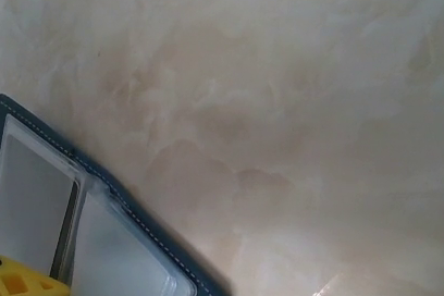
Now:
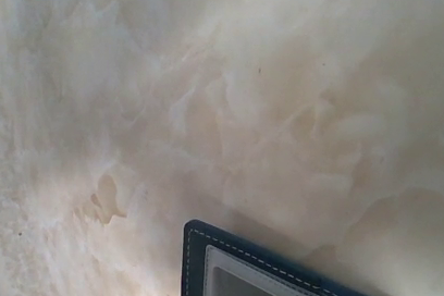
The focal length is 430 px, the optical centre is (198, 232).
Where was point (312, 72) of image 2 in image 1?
[129, 57]
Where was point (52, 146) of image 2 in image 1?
out of view
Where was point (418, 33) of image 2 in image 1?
[182, 35]
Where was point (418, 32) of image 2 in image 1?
[182, 34]
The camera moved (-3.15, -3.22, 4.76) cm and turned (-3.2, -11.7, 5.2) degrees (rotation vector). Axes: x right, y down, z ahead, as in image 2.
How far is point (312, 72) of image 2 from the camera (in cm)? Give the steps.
Match in image 1: (129, 57)
Lens distortion: small
Corrected for the turn = (129, 57) rotated by (3.2, 11.7, -5.2) degrees = (200, 34)
Disparity in x = 200 - 312 = -112 px
Pixels from centre = 200 - 198 = 2 px
Depth = (focal length * move right - pixels from centre * move ahead) / disparity = (430 * (-3.15) - 2 * 4.76) / (-112) = (-1354.5 - 9.52) / (-112) = -1364.02 / (-112) = 12.2 cm
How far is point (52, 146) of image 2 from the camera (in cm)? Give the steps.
Match in image 1: out of view, so can't triangulate
Estimated depth: about 30.6 cm
